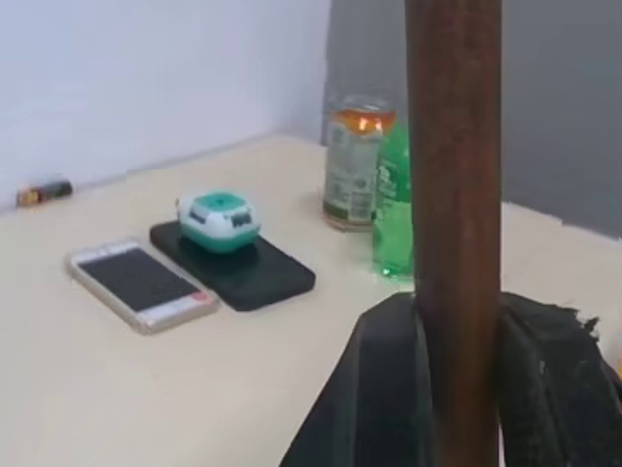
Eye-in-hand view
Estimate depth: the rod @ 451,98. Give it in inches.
Maybe 3.3 in.
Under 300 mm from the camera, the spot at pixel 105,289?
No.
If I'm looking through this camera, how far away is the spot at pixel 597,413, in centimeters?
About 6.6 cm from the camera.
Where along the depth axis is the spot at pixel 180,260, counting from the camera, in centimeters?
54.5 cm.
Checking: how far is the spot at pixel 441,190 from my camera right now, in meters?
Approximately 0.087 m.
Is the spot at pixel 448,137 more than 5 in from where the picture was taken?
No.
